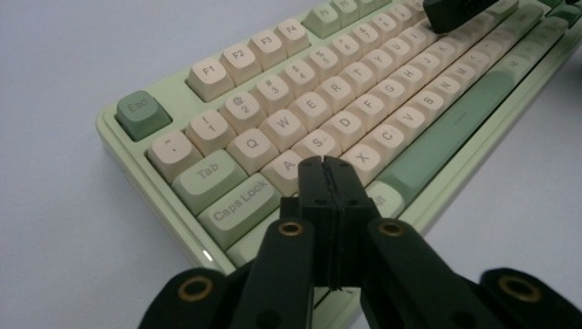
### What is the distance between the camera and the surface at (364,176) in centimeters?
Around 13.2 centimetres.

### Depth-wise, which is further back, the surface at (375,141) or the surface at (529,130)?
The surface at (529,130).

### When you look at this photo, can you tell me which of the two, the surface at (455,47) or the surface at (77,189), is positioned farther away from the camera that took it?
The surface at (455,47).

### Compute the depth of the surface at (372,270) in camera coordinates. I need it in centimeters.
Around 6.6 centimetres.

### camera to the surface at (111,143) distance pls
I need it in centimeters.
Around 13.3 centimetres.

